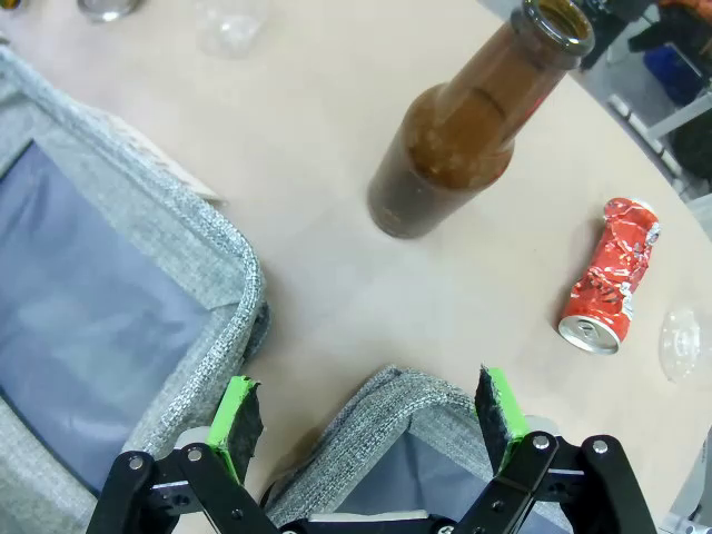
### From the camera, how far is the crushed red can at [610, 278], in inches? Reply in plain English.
The distance between the lens and the crushed red can at [610, 278] is 10.3 inches.

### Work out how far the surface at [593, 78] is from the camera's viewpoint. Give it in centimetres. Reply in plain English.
Measured from the camera, the surface at [593, 78] is 139.4 centimetres away.

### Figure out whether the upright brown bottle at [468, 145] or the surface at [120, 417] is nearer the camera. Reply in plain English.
The nearer to the camera, of the surface at [120, 417] and the upright brown bottle at [468, 145], is the upright brown bottle at [468, 145].

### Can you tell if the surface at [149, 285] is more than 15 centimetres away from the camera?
Yes

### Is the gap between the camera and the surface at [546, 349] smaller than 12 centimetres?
No

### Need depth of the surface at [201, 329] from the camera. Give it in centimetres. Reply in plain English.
Along the camera's viewing axis, the surface at [201, 329] is 24.6 centimetres out.

